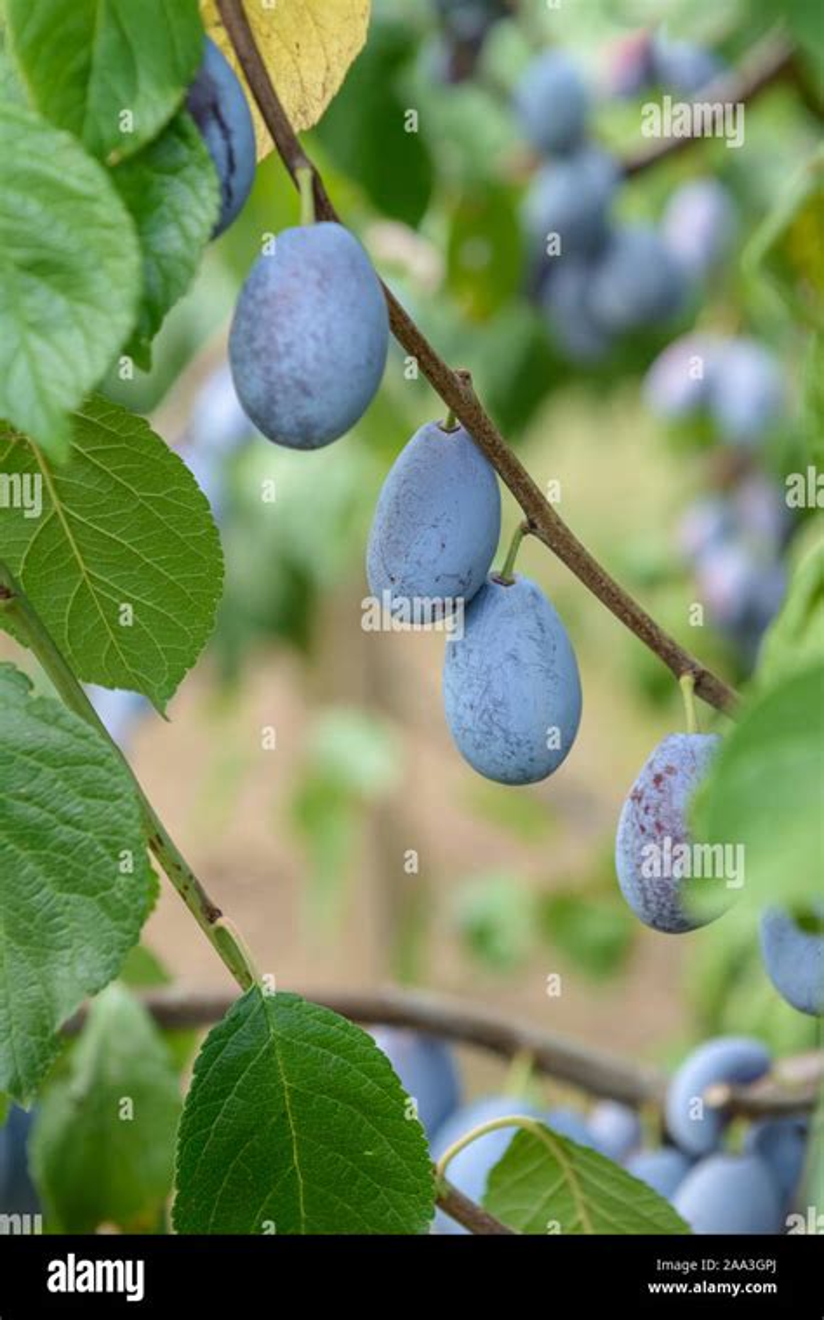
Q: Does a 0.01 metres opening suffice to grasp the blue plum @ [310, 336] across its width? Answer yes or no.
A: no
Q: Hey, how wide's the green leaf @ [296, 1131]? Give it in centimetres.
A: 4.6 centimetres or so.
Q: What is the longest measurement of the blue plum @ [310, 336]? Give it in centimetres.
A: 4.0 centimetres or so.
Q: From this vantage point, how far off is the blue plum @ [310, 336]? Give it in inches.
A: I'd estimate 19.2 inches.
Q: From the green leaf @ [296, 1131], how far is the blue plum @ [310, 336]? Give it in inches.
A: Roughly 6.0 inches.
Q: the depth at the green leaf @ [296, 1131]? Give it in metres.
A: 0.531 metres, roughly.
